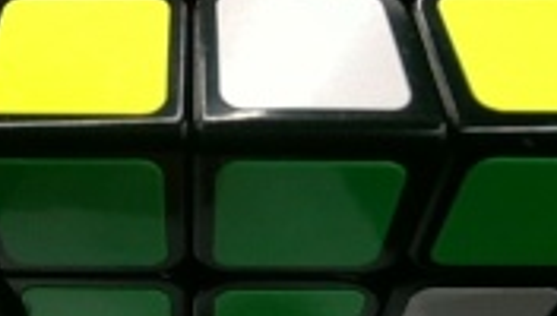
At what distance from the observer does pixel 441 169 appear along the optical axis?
2.66 inches

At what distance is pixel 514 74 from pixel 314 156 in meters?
0.021

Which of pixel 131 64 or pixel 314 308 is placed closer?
pixel 131 64

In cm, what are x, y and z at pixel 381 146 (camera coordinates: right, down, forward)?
(0.9, -0.1, 6.4)

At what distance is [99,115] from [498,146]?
37 millimetres

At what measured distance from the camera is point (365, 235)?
0.075 metres

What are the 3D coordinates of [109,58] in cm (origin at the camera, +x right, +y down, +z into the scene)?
(-1.7, -1.0, 6.5)

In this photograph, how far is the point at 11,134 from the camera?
0.059 meters

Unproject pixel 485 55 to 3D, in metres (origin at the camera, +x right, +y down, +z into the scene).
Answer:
(0.020, -0.010, 0.069)

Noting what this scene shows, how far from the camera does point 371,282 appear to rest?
0.270ft

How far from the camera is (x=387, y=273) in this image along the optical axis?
3.18 inches

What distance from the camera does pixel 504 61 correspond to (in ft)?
0.227

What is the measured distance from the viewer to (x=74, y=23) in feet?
0.221

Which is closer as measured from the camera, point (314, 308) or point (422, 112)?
point (422, 112)

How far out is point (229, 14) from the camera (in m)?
0.070

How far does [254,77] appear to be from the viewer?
66 mm

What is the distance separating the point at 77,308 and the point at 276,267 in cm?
2.5

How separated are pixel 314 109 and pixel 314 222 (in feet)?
0.047
